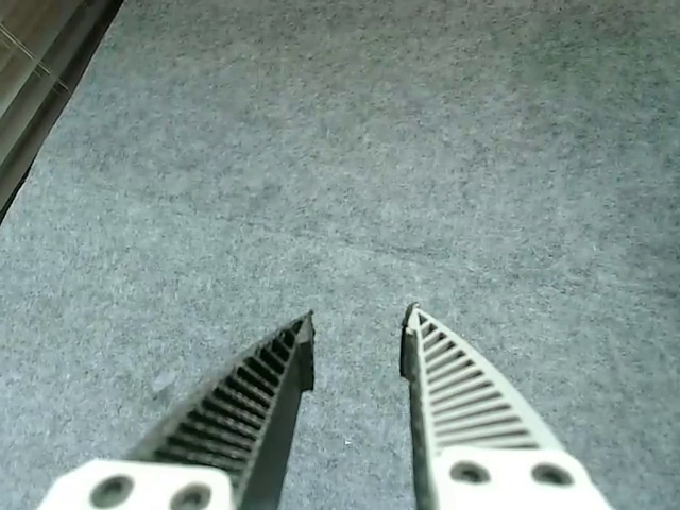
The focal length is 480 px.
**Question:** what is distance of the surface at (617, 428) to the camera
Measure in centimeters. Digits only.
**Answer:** 24.1

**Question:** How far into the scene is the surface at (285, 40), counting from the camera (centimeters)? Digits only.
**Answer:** 42.5

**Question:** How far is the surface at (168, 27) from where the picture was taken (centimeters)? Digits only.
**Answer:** 47.7

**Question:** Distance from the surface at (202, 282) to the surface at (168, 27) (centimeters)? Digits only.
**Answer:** 28.9

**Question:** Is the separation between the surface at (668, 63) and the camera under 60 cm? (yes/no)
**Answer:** yes

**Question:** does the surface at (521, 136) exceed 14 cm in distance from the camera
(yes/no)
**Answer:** yes

